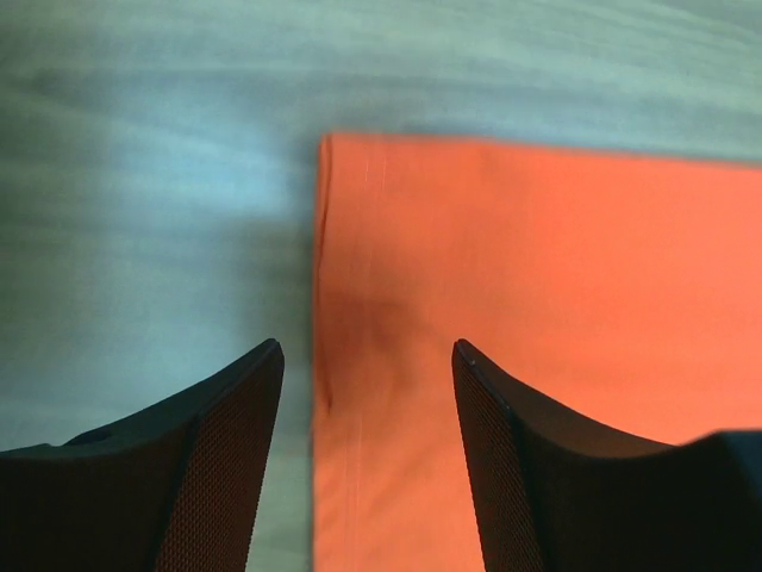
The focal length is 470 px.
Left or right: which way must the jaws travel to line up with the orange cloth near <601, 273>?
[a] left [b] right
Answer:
b
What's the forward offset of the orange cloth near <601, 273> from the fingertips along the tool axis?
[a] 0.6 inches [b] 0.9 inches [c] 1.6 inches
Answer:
c
